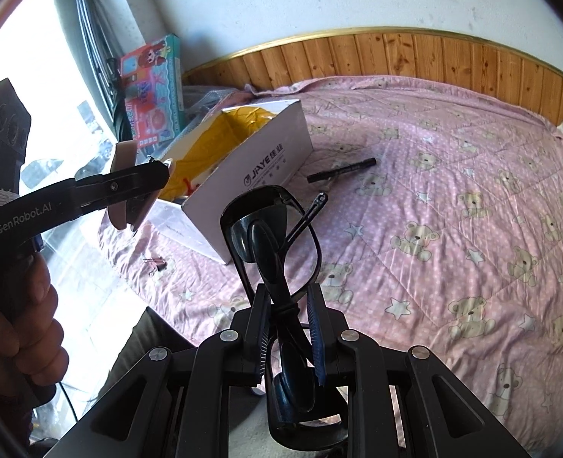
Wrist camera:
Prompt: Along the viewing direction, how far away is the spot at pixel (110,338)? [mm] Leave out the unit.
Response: 1368

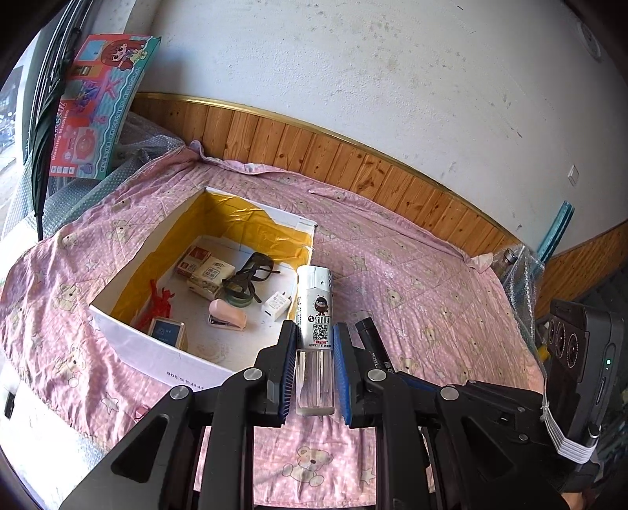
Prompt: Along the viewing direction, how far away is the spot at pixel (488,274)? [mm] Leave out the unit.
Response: 842

